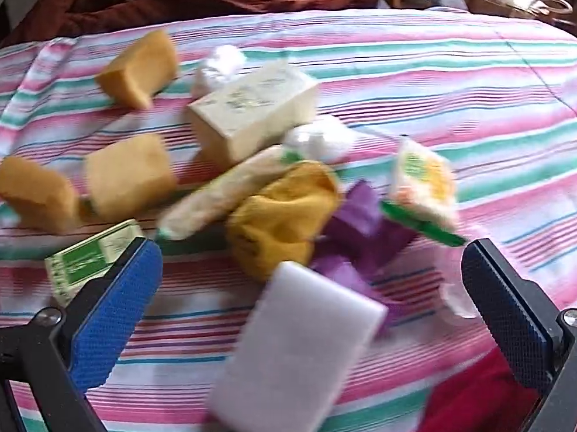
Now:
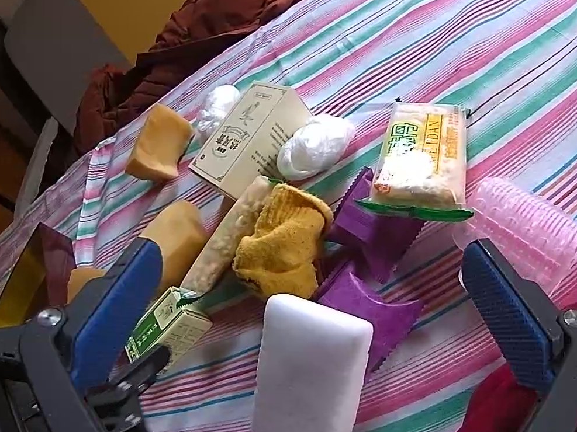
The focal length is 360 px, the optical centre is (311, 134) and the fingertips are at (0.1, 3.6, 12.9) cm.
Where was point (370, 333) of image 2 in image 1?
[382, 316]
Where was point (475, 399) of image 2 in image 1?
[438, 395]
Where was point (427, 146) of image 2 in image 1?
[430, 180]
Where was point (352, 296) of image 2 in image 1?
[348, 283]
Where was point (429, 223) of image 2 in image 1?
[421, 240]
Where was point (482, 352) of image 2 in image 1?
[439, 359]
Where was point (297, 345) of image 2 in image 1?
[309, 315]
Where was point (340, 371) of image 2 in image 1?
[351, 347]
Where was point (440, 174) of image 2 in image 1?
[445, 204]
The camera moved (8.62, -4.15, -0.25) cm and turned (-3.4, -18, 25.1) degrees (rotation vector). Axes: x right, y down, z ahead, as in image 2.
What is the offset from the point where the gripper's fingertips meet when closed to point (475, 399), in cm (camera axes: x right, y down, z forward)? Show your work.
Match in image 1: (438, 395)
Lens distortion: too large to triangulate
Estimated depth ≈ 12.2 cm
Right of the camera ≈ 7.8 cm
Down from the camera ≈ 12.5 cm
Offset = (right, down, depth) - fingertips = (7.8, 12.5, 12.2) - (0.1, 3.6, 12.9) = (7.7, 8.9, -0.7) cm
Is that point where the fingertips would close? no
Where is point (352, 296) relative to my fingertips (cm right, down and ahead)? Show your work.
Match in image 1: (348, 283)
Lens distortion: significant, but it mostly cancels in the depth
Corrected for the turn = (348, 283) rotated by (3.4, 18, -25.1) degrees = (528, 216)
Disparity in x = 528 - 352 = 176 px
Pixels from centre = 528 - 311 = 217 px
Depth = (focal length * move right - pixels from centre * move ahead) / disparity = (360 * 8.62 - 217 * (-0.25)) / 176 = (3103.2 - (-54.25)) / 176 = 3157.45 / 176 = 17.9 cm
Right of the camera ≈ 2.2 cm
Down from the camera ≈ 8.7 cm
Offset = (right, down, depth) - fingertips = (2.2, 8.7, 17.9) - (0.1, 3.6, 12.9) = (2.1, 5.1, 5.0) cm
Is that point where the fingertips would close? no
